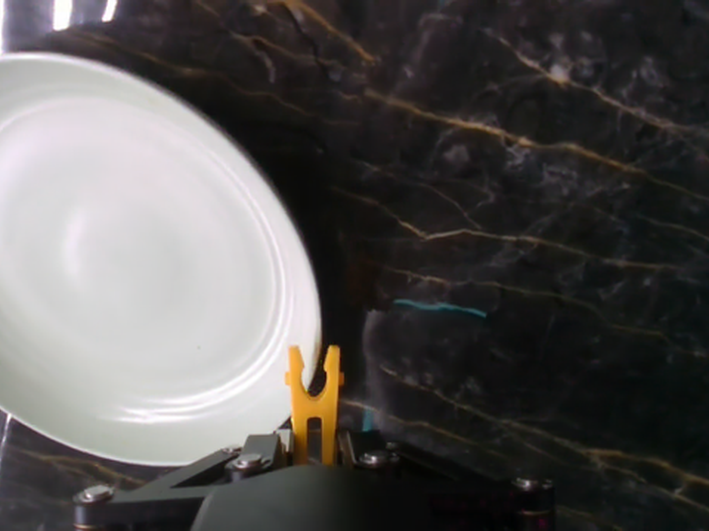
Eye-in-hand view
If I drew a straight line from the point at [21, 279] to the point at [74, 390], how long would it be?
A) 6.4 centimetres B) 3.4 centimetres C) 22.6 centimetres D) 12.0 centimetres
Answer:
A
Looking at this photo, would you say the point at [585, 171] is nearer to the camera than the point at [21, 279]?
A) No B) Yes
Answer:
B
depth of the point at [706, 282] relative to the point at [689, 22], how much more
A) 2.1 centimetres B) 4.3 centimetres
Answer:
B
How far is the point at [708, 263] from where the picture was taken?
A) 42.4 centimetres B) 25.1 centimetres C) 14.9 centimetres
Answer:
B
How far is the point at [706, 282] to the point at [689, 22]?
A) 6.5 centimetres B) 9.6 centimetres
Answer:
B
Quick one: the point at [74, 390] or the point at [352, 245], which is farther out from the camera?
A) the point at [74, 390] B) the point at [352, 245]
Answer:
A
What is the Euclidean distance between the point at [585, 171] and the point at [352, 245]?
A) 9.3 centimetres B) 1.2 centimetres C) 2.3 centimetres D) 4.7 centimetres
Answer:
A
